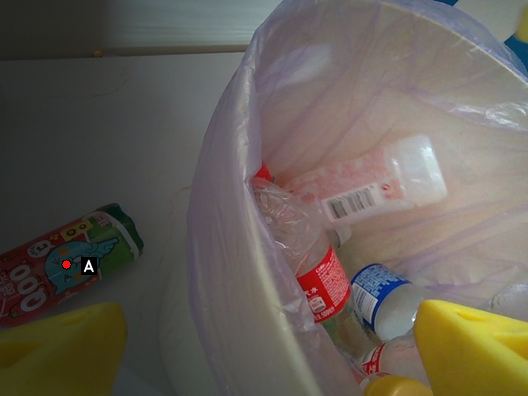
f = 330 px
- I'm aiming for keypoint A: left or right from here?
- Left.
